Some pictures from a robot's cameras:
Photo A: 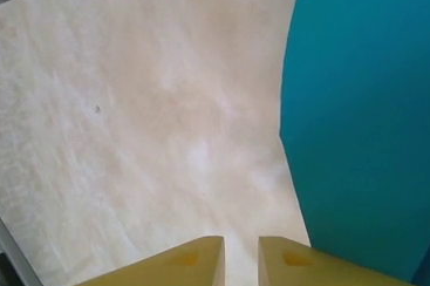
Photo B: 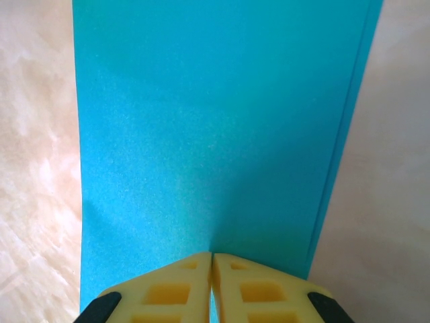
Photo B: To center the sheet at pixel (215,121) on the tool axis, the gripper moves 0.00 metres to the left and 0.05 metres up.
